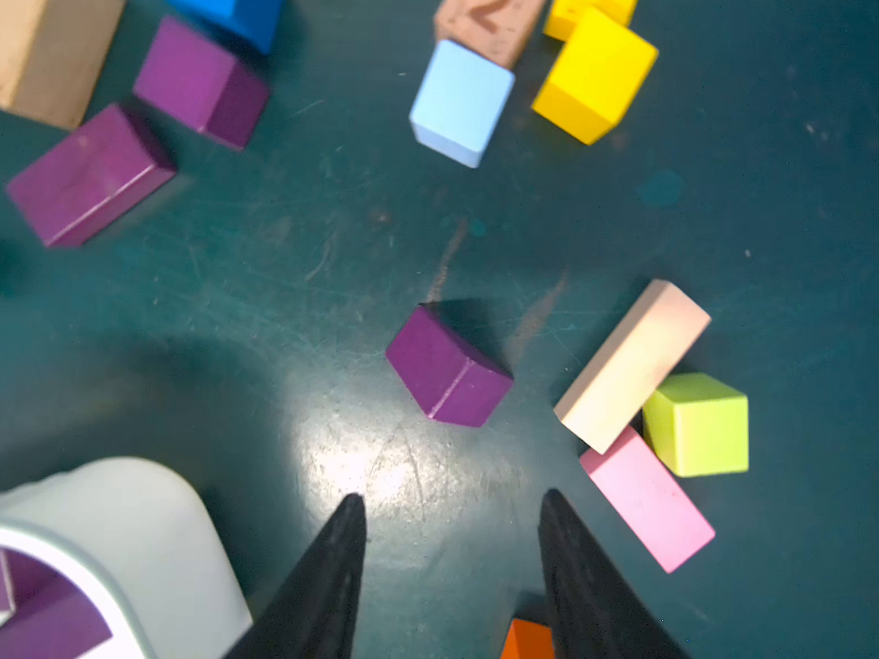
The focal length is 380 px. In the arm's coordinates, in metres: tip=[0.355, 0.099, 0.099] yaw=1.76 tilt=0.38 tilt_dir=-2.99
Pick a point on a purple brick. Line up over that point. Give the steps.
Purple brick: pixel (448, 365)
Where the gripper would land: (444, 425)
Gap right in the image ≈ 0.002 m
Gap up in the image ≈ 0.024 m
Image right, in the arm's axes = (cos(yaw), sin(yaw)) = (cos(1.76), sin(1.76)) = (-0.188, 0.982)
Image up, in the arm's axes = (-sin(yaw), cos(yaw)) = (-0.982, -0.188)
Move = gap right * image right + gap up * image up = 0.002 * (-0.188, 0.982) + 0.024 * (-0.982, -0.188) = (-0.024, -0.003) m
Goal = tip + move = (0.355, 0.099) + (-0.024, -0.003) = (0.331, 0.096) m
Distance to move = sqrt((-0.024)^2 + (-0.003)^2) = 0.024 m
Lined up already (within 0.02 m)? 0.024 >= 0.02, so no
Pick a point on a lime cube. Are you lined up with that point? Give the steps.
Lime cube: pixel (699, 423)
Where the gripper would land: (444, 425)
Gap right in the image ≈ 0.102 m
Gap up in the image ≈ 0.003 m
Image right, in the arm's axes = (cos(yaw), sin(yaw)) = (cos(1.76), sin(1.76)) = (-0.188, 0.982)
Image up, in the arm's axes = (-sin(yaw), cos(yaw)) = (-0.982, -0.188)
Move = gap right * image right + gap up * image up = 0.102 * (-0.188, 0.982) + 0.003 * (-0.982, -0.188) = (-0.022, 0.100) m
Goal = tip + move = (0.355, 0.099) + (-0.022, 0.100) = (0.333, 0.199) m
Distance to move = sqrt((-0.022)^2 + 0.100^2) = 0.102 m
Lined up (within 0.02 m)? 0.102 >= 0.02, so no
